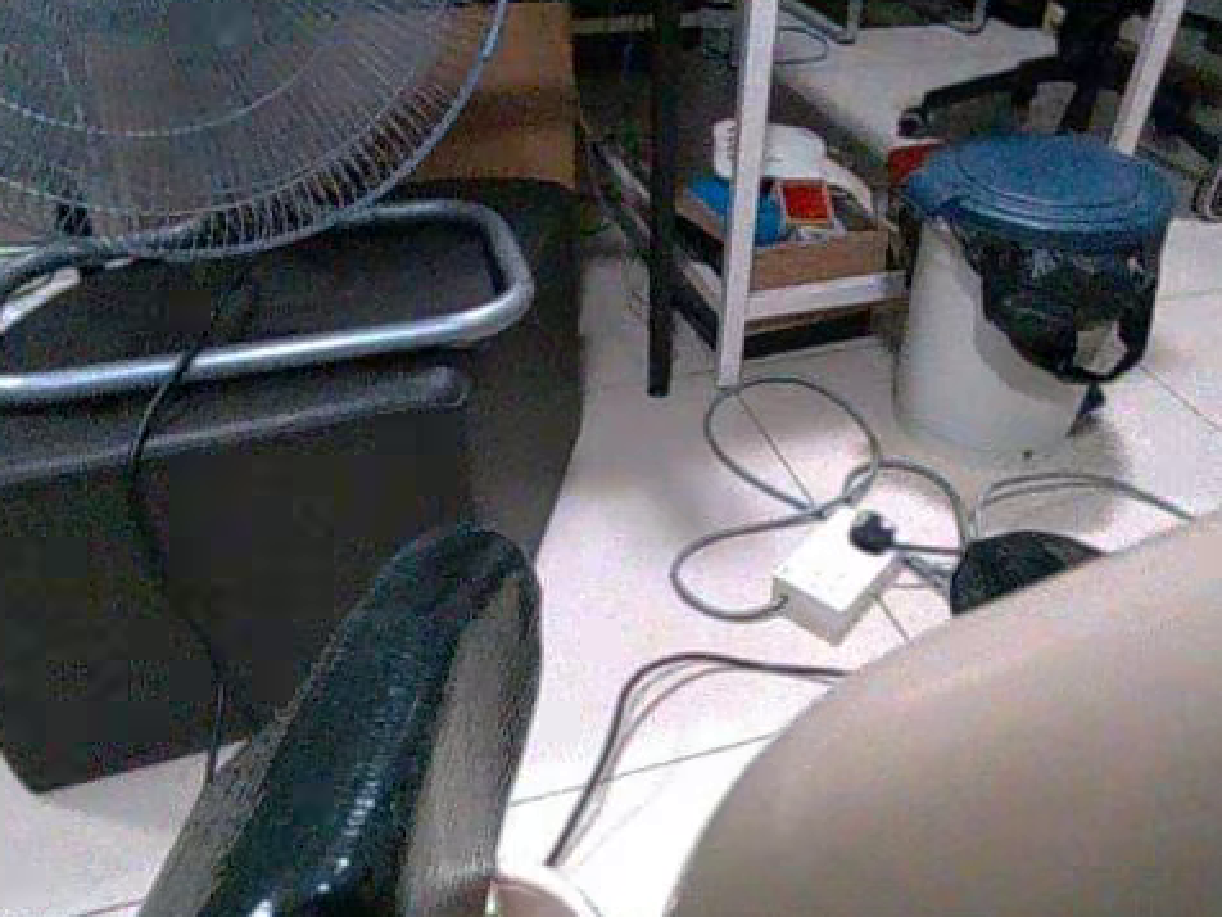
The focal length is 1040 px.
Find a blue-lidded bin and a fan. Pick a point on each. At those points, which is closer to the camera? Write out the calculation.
Blue-lidded bin: at (1041, 245), depth ≈ 98.5 cm
Fan: at (163, 70), depth ≈ 61.6 cm
Comparison: 61.6 < 98.5
Answer: fan
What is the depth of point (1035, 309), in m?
1.001
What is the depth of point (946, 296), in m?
1.086
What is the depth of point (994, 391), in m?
1.102
